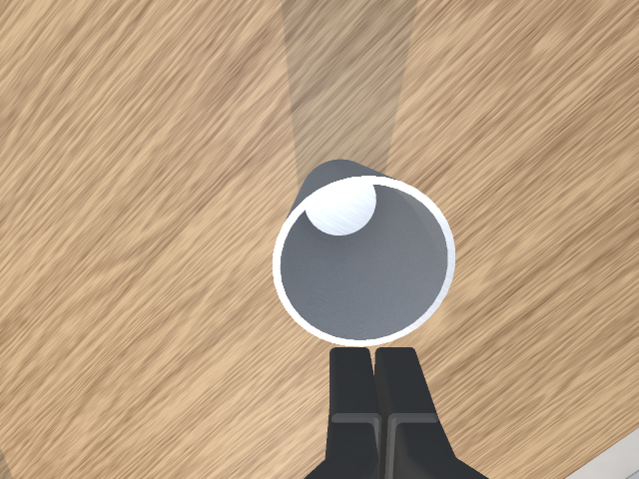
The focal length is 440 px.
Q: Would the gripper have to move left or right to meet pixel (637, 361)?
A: Right for pixel (637, 361).
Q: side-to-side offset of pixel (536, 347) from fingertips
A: It comes to 145 millimetres to the right.
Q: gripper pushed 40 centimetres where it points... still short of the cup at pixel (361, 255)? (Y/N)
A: N
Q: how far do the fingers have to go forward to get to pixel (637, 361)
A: 202 millimetres more.
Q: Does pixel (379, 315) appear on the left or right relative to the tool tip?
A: I'm going with right.
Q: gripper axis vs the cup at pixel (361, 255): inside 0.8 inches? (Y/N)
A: N
